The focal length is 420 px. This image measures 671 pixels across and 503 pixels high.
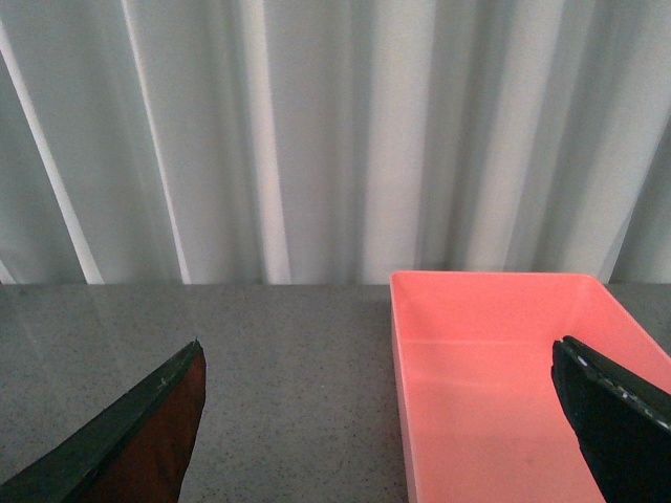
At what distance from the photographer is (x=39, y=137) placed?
0.561 m

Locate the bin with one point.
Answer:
(403, 355)

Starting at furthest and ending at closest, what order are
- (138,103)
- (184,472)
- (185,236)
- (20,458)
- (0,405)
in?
(185,236) > (138,103) > (0,405) > (20,458) > (184,472)

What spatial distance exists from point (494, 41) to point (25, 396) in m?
0.715

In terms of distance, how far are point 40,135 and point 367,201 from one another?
461 millimetres

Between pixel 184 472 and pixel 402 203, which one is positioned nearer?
pixel 184 472

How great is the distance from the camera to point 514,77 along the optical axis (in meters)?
0.519

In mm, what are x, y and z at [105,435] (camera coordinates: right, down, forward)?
(-38, 29, 68)

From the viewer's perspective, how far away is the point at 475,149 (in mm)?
600

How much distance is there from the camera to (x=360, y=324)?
606 mm

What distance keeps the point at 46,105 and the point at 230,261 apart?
0.336m

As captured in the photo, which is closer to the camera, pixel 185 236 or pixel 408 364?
pixel 408 364

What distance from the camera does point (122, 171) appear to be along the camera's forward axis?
637 mm

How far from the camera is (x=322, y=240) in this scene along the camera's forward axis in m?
0.676

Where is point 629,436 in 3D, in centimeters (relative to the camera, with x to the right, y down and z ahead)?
(5.4, 3.3, 7.6)

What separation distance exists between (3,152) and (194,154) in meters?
0.290

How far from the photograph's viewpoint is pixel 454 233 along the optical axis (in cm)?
68.5

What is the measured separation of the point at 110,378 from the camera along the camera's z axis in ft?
1.679
